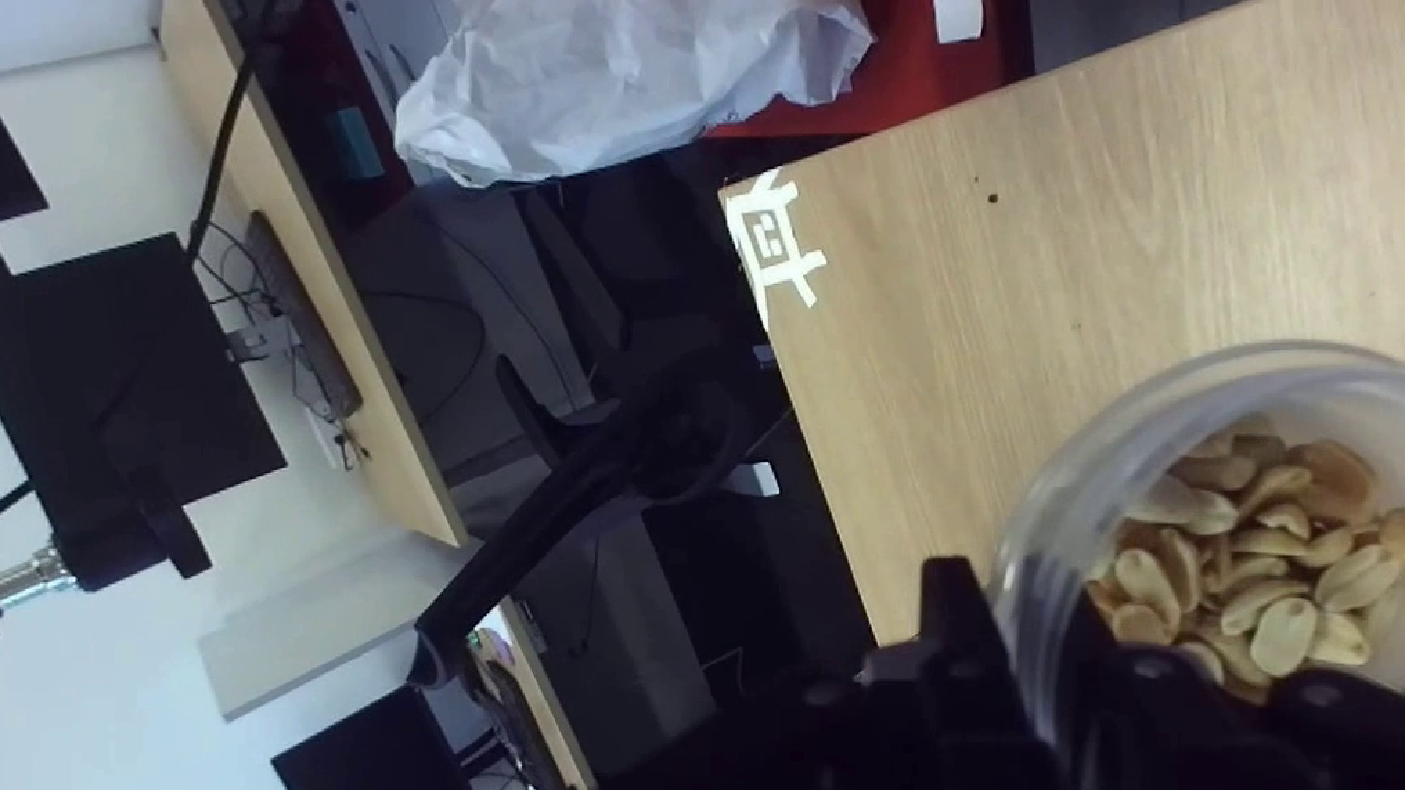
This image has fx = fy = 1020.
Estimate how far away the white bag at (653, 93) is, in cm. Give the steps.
Physical size: about 36.8 cm
Edge pixels: (404, 93), (838, 93)
Apparent size = 838 - 404 = 434 px
Distance = focal length * physical size / apparent size = 1020 * 36.8 / 434 = 86.5 cm
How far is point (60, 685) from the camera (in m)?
2.357
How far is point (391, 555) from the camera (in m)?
2.635
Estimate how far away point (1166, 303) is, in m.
0.529
